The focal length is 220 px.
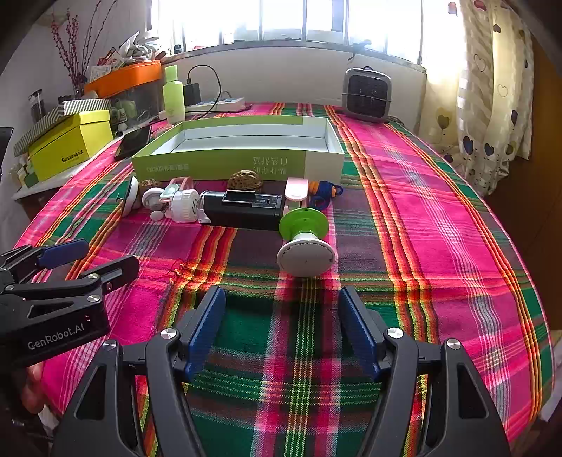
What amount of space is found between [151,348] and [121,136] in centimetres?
65.4

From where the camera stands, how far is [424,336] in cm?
9.9

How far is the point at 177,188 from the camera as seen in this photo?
0.173 metres

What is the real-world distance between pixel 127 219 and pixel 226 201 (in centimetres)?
11.5

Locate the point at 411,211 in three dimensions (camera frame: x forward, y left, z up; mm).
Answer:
(182, -129, 24)

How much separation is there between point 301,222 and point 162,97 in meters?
0.820

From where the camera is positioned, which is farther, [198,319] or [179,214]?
[179,214]

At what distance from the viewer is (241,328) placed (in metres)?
0.109

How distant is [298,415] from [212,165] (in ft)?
0.713

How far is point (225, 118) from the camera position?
0.298 m

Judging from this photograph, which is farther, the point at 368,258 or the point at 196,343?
the point at 368,258

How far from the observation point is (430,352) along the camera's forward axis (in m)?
0.060

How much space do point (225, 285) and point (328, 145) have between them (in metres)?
0.232

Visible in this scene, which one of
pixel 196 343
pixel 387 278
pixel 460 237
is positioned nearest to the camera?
pixel 196 343

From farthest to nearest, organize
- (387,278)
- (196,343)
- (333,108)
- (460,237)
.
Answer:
(333,108)
(460,237)
(387,278)
(196,343)

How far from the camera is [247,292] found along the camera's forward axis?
0.126 m

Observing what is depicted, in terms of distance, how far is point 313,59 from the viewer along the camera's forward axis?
51.1 cm

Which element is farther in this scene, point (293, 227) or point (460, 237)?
point (460, 237)

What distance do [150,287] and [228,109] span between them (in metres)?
0.508

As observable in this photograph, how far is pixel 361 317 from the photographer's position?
83mm

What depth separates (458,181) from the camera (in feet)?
0.800

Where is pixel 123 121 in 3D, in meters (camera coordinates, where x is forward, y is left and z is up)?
(0.494, 0.506, 0.372)

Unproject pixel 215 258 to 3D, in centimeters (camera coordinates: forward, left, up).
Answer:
(14.6, 4.4, -1.6)
